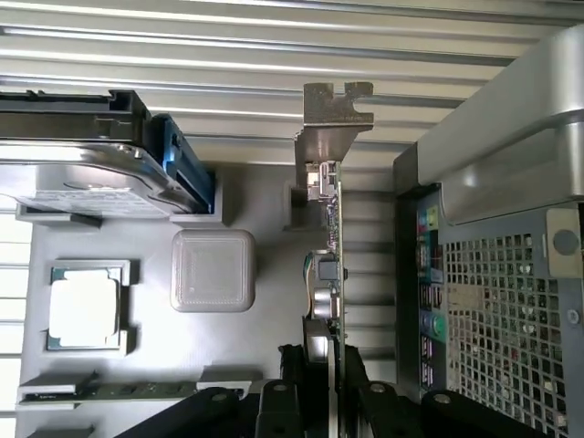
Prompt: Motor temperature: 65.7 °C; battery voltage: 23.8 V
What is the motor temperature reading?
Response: The motor temperature reads 65.7 °C.

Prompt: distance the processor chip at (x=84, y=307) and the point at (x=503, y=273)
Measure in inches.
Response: ~9.9 in

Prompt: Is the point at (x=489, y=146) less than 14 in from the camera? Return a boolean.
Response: true

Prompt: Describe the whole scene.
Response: A black gripper holds a circuit card with a metal bracket above a ridged metallic surface. To the left, a grey holder carries computer parts, including a hard drive and a square processor. A computer case with colourful ports stands on the right.

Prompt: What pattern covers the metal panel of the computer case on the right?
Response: It is covered in a grid of small holes.

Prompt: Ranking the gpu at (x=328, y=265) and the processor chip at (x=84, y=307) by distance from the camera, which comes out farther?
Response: the processor chip

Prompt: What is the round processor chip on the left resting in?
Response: The chip is square; it rests in a grey holder.

